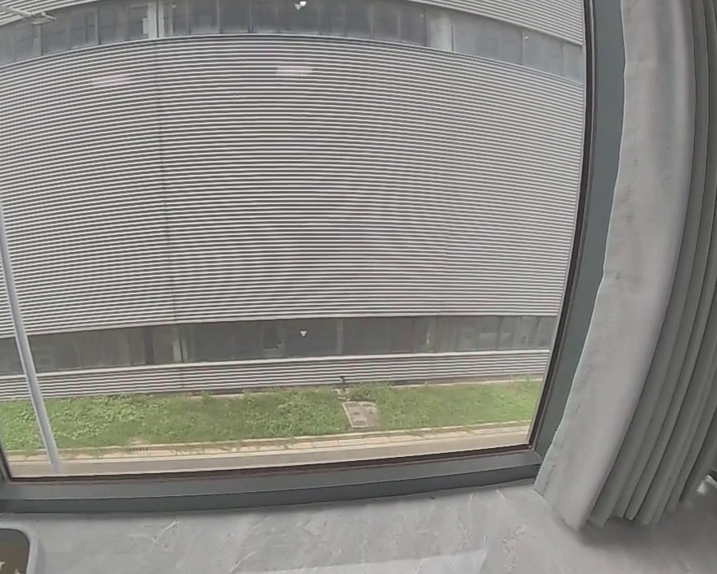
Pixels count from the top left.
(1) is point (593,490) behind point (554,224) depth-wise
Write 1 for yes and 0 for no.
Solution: 0
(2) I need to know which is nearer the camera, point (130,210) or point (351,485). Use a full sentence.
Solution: Of point (130,210) and point (351,485), nearest the camera position is point (130,210).
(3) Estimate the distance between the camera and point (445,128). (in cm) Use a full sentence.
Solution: From the look of it, point (445,128) is 89.7 cm from the camera.
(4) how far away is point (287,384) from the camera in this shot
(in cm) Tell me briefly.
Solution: Point (287,384) has a depth from the camera of 91.2 cm.
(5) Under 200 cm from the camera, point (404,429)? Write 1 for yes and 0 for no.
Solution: 1
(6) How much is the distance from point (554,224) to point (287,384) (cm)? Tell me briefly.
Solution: From point (554,224) to point (287,384) it is 73.5 cm.
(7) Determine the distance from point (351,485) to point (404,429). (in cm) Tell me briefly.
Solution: The distance separating point (351,485) and point (404,429) is roughly 19.8 cm.
